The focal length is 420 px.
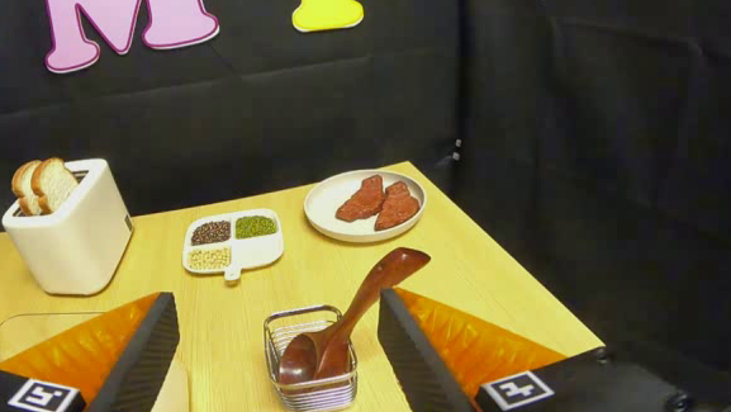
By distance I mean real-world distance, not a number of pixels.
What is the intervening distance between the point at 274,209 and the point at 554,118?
65.2cm

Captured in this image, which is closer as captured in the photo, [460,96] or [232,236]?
[232,236]

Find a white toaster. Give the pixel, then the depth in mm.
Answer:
(74, 228), 455 mm

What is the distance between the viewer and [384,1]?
804 millimetres

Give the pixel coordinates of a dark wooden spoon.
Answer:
(368,298)

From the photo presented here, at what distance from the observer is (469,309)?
0.477 m

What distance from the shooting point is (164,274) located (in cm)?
56.1

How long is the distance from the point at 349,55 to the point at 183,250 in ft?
1.868

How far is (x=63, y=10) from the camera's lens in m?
0.510

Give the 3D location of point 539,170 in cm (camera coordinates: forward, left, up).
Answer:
(92.5, -42.4, 7.4)

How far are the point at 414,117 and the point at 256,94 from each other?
16.05 inches

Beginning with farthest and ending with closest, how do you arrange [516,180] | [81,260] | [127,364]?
[516,180] > [81,260] > [127,364]

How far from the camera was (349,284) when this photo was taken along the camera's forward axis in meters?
0.542

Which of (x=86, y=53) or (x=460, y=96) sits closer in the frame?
(x=86, y=53)

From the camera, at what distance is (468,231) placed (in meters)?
0.608

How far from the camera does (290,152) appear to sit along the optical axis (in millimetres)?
879

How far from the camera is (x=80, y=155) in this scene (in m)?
0.669

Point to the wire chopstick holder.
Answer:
(311, 387)

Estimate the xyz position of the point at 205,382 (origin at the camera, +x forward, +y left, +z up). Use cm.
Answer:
(39.7, 16.0, -23.7)

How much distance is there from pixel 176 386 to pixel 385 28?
33.81 inches
